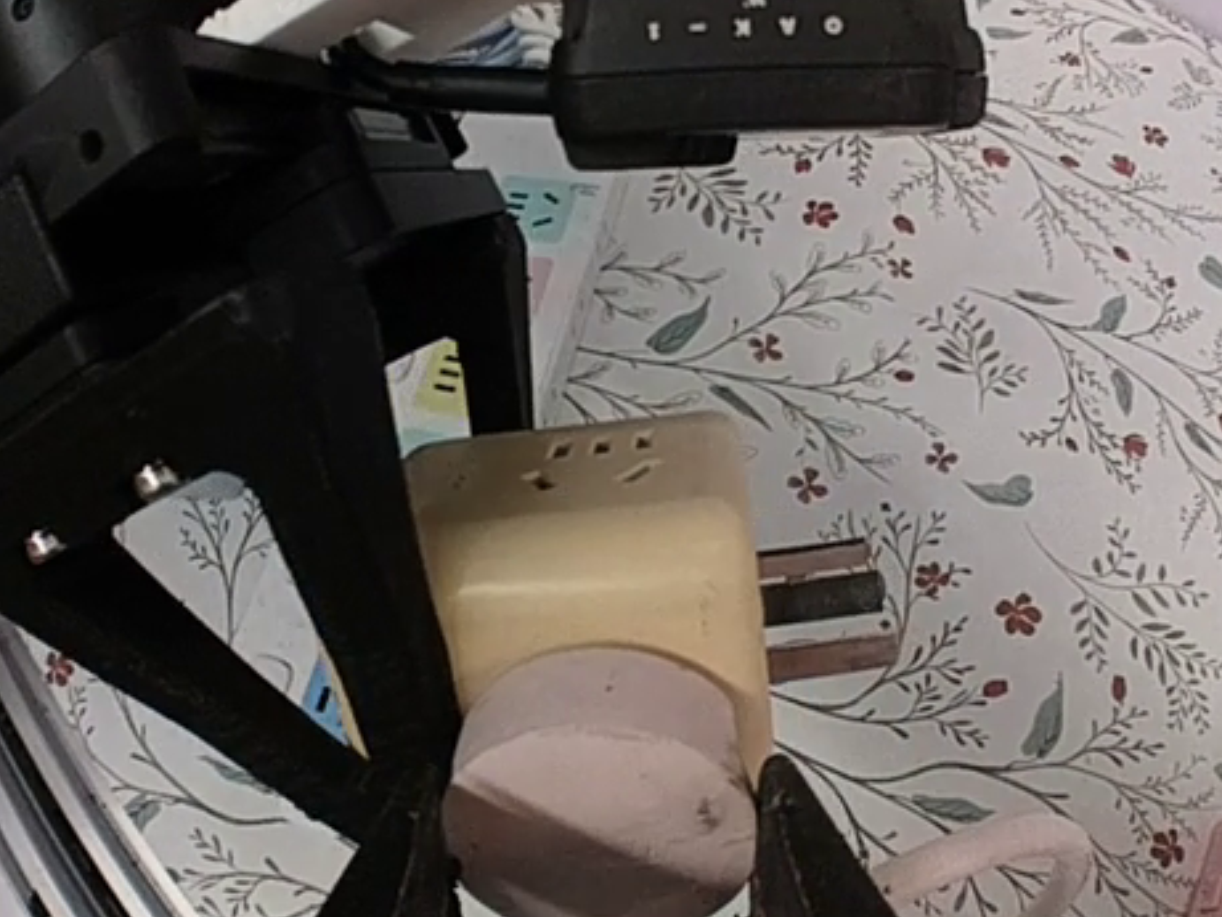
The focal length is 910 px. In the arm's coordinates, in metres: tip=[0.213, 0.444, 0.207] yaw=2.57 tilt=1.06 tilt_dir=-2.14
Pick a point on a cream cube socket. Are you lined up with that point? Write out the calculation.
Cream cube socket: pixel (600, 534)
Going straight down, the gripper lands at: (599, 804)
Offset right in the picture ≈ 0.001 m
Offset up in the picture ≈ 0.030 m
Picture right, in the arm's axes = (cos(yaw), sin(yaw)) = (cos(2.57), sin(2.57)) = (-0.841, 0.541)
Picture up, in the arm's axes = (-sin(yaw), cos(yaw)) = (-0.541, -0.841)
Move = offset right * picture right + offset up * picture up = 0.001 * (-0.841, 0.541) + 0.030 * (-0.541, -0.841) = (-0.017, -0.025) m
Goal = tip + move = (0.213, 0.444) + (-0.017, -0.025) = (0.196, 0.419) m
Length of the move = sqrt((-0.017)^2 + (-0.025)^2) = 0.030 m
Lined up (within 0.02 m)? 0.030 >= 0.02, so no
